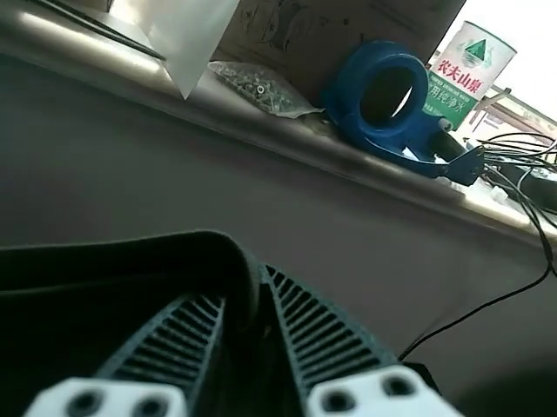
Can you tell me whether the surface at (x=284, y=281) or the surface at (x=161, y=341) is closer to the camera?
surface at (x=161, y=341)
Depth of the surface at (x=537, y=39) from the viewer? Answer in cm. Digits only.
74.2
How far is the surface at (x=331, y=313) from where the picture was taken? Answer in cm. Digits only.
10.3
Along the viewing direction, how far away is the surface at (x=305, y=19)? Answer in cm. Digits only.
37.7
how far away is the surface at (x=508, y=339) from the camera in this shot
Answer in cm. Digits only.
61.4
